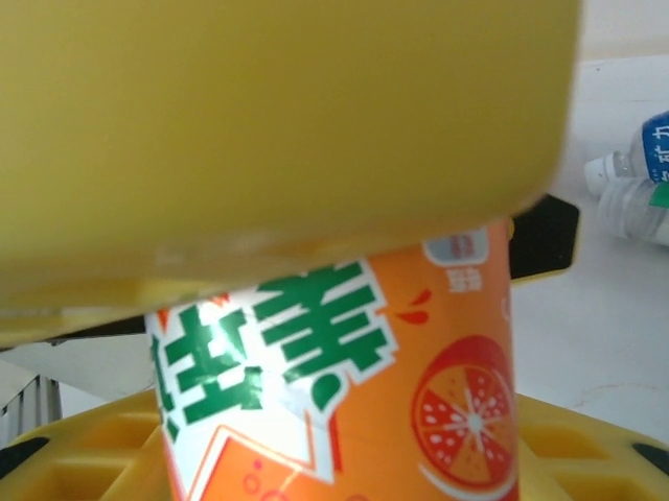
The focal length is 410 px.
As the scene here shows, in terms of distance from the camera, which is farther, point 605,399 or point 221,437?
point 605,399

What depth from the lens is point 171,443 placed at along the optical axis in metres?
0.05

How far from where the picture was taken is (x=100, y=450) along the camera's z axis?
0.06 m

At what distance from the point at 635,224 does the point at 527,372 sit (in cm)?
11.7

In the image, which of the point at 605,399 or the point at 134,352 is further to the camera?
the point at 134,352

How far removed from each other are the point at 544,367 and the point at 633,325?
0.196ft

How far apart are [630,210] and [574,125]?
0.555 feet

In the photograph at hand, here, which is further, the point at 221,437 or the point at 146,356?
the point at 146,356

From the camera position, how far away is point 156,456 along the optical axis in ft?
0.20

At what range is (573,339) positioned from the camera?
26.7 cm

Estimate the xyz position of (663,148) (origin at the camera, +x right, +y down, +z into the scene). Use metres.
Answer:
(0.215, -0.066, 0.264)

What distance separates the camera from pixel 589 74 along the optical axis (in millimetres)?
431

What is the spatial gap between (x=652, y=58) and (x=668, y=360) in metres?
0.32

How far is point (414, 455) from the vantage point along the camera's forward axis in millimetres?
46

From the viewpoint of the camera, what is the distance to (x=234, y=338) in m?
0.05

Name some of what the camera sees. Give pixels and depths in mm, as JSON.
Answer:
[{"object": "orange-labelled bottle", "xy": [418, 344], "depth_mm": 48}]

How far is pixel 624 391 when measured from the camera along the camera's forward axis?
0.23 meters

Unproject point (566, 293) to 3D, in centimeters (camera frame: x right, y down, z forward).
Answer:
(16.6, 3.1, 28.9)
